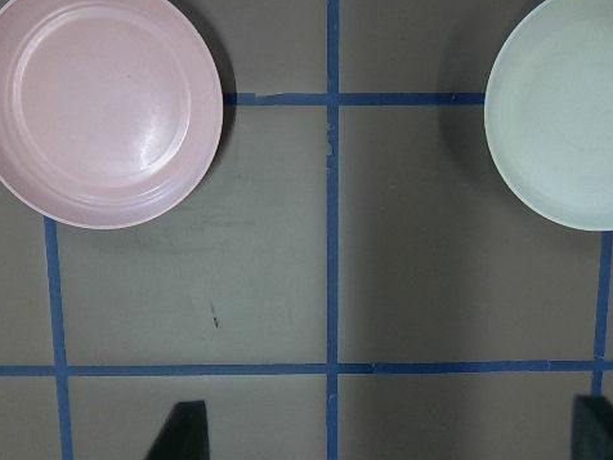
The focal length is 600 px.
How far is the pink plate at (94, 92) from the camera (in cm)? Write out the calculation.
Actual span ≈ 20.1 cm
Edges: (2, 8), (188, 194)
Span in the image = sqrt((188 - 2)^2 + (194 - 8)^2) = 263 px
Depth = focal length * actual span / span in the image = 600 * 20.1 / 263 = 45.9 cm
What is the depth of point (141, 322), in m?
0.529
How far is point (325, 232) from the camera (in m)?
0.519
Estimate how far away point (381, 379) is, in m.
0.542
